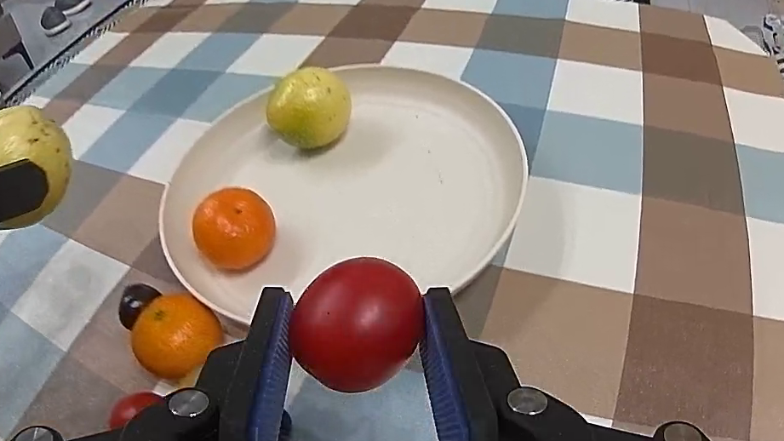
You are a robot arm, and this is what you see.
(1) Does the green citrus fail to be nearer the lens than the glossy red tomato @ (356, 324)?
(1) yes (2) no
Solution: (1) yes
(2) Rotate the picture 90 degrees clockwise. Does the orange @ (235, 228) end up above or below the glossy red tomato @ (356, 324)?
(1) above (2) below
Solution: (1) above
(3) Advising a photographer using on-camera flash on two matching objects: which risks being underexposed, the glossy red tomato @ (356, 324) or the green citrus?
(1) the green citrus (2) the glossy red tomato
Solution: (1) the green citrus
